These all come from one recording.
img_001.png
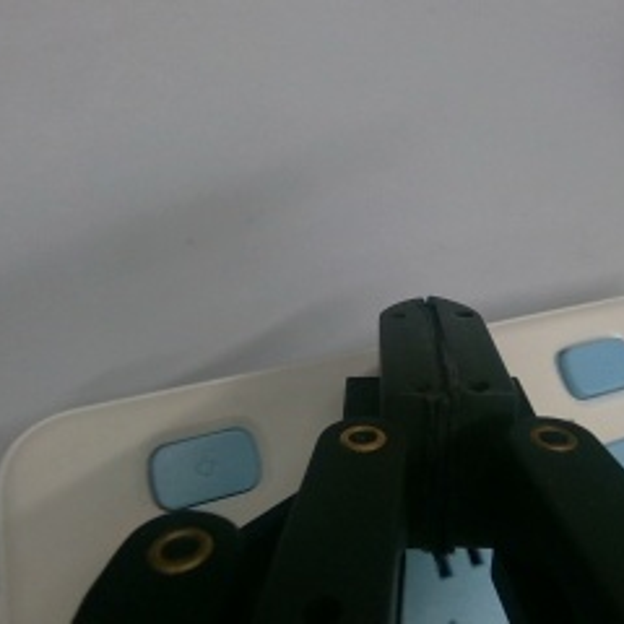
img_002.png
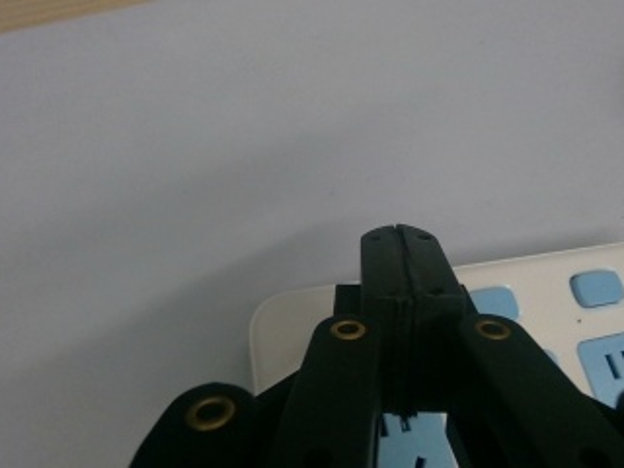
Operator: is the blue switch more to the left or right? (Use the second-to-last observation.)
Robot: Left.
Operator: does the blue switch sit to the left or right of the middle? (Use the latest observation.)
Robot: Right.
